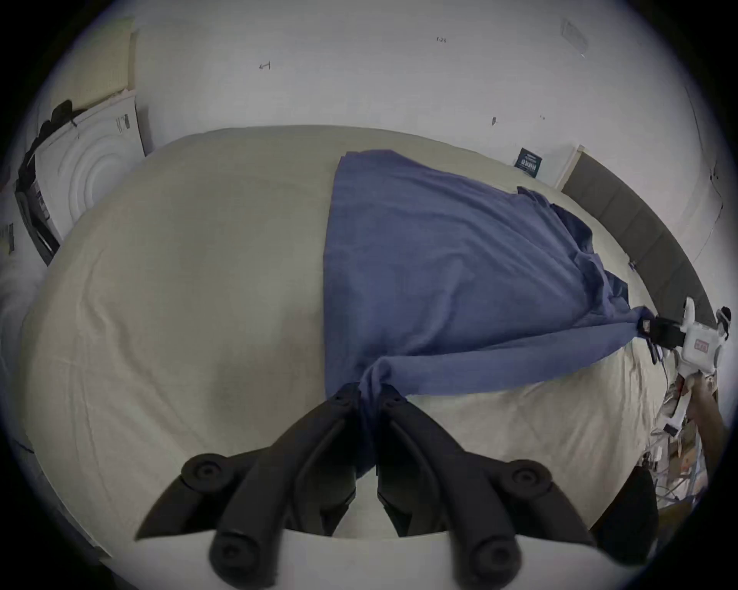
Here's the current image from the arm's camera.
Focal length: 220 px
[INFO] viewer distance to point (240, 150): 386 millimeters
[INFO] distance from camera to point (211, 250): 187 millimeters
[INFO] front-most of point (277, 259), point (212, 206): point (277, 259)
[INFO] point (327, 162) z distance from camera: 357 millimeters
[INFO] further back: point (496, 179) or point (340, 181): point (496, 179)
